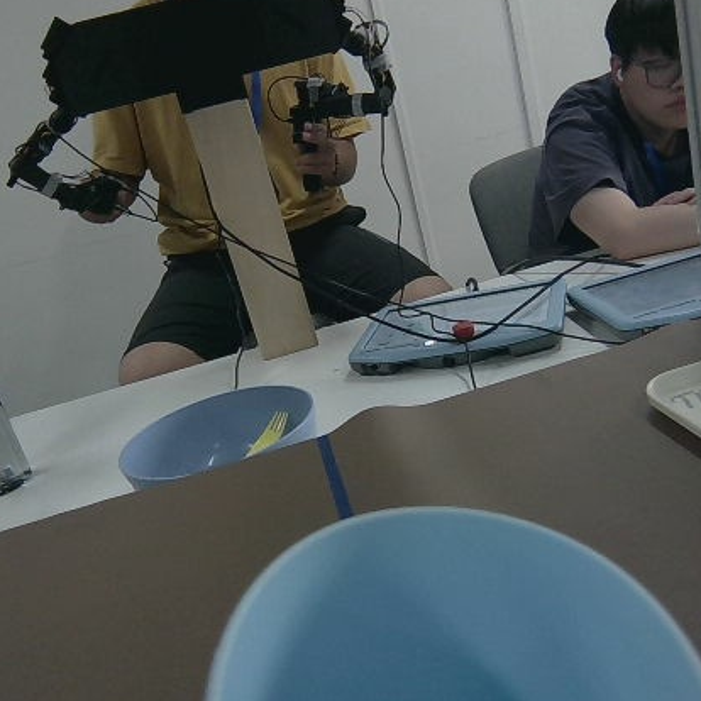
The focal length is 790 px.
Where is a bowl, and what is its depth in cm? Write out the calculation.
Position in the image: (209, 434)
Opposite edges: (119, 459), (313, 403)
Span in pixels = sqrt((313 - 119)^2 + (459 - 403)^2) = 202 px
Actual span ≈ 19.6 cm
Distance = focal length * actual span / span in pixels = 790 * 19.6 / 202 = 76.7 cm
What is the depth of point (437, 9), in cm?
240.7
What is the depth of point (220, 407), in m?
0.86
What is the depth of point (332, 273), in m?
1.54
